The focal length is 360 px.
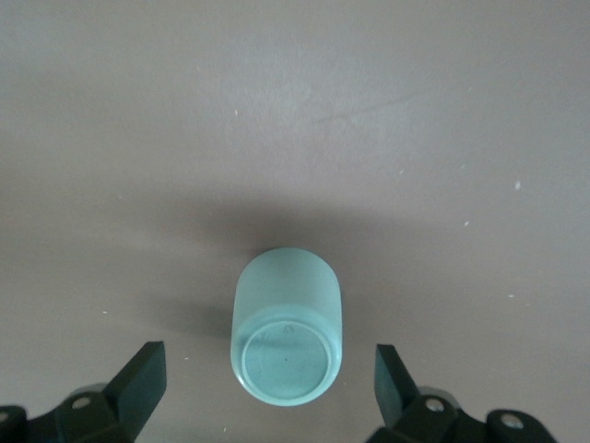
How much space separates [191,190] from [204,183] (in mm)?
11

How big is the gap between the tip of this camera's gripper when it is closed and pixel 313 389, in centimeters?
3.5

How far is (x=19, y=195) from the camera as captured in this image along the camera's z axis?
0.822ft

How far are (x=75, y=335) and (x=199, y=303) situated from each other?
0.10 meters

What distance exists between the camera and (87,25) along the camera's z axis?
0.758 feet

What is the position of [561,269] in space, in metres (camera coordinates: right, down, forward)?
(0.189, 0.033, 0.252)

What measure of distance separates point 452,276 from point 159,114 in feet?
0.76

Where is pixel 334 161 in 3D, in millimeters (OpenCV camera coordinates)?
(25, -41, 243)

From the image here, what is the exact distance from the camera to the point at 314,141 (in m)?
0.24

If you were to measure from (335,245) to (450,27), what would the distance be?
16.1 cm

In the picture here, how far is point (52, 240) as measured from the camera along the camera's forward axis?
256 millimetres

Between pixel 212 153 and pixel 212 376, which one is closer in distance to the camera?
pixel 212 153

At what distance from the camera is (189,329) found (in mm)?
265

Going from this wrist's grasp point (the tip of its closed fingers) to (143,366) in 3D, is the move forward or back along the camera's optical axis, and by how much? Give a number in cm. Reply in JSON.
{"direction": "back", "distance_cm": 3.5}

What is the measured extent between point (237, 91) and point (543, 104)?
20.3 centimetres

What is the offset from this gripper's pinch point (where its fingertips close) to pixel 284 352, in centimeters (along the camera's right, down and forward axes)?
(0.4, 0.4, 1.2)

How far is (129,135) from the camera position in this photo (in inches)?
9.53

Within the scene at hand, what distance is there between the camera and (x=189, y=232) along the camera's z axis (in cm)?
25.3

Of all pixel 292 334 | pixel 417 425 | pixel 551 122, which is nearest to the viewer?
pixel 417 425

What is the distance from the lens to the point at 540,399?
0.884 feet

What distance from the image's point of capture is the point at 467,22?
226 millimetres

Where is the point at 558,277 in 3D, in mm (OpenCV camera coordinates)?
(187, 39, 253)

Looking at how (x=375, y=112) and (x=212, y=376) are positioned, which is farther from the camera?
(x=212, y=376)

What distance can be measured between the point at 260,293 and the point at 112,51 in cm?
18.6

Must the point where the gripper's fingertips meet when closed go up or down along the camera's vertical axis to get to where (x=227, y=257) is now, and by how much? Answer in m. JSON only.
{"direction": "up", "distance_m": 0.035}

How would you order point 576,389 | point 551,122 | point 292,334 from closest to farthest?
point 292,334, point 551,122, point 576,389

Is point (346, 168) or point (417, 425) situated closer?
point (417, 425)
